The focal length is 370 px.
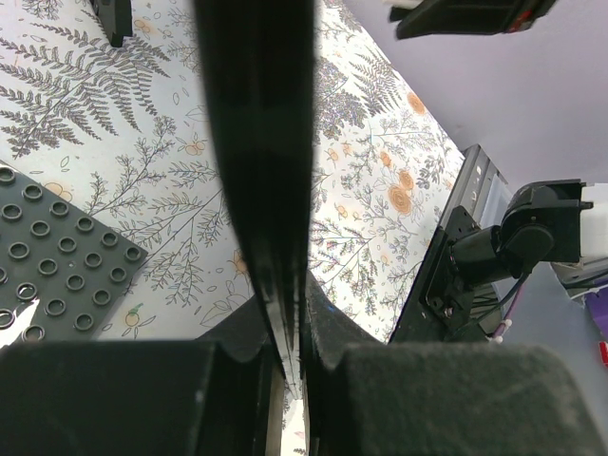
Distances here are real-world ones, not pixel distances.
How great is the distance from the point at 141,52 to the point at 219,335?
304 millimetres

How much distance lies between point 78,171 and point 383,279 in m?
0.283

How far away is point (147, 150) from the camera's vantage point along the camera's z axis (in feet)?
0.911

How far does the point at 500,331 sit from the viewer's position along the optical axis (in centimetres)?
46.9

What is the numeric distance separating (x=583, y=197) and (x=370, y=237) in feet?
0.676

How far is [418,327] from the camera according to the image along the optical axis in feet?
1.256

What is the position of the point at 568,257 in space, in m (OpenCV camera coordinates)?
(0.267, 0.026, 0.361)

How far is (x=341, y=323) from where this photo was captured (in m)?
0.093

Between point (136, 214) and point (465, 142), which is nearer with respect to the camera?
point (136, 214)

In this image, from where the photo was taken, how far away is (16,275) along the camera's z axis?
0.641 feet

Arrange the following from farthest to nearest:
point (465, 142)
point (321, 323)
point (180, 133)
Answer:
point (465, 142), point (180, 133), point (321, 323)

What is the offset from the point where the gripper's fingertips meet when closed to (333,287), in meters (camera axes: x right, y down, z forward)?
(0.035, 0.032, 0.186)

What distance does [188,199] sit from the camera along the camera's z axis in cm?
28.2

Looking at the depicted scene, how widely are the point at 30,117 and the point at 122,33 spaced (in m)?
0.099

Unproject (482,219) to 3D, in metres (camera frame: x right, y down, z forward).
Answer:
(0.283, -0.018, 0.564)

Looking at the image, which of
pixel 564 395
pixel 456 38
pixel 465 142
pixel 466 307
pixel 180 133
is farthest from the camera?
pixel 465 142

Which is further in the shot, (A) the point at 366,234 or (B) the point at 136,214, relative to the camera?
(A) the point at 366,234

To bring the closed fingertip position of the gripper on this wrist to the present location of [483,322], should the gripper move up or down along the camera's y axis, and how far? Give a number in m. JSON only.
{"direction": "down", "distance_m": 0.095}

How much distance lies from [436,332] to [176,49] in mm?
379

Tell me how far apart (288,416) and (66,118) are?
25.7 cm

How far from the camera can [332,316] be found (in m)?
0.097

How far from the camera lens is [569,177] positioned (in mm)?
615

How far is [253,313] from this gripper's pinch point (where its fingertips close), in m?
0.051

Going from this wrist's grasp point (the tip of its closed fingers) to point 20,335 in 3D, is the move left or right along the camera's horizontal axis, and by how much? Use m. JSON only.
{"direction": "left", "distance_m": 0.140}

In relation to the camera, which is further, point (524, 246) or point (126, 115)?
point (524, 246)

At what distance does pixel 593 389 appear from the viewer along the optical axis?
57.5 cm

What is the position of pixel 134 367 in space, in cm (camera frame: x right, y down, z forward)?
(-1.5, 1.2, 3.3)
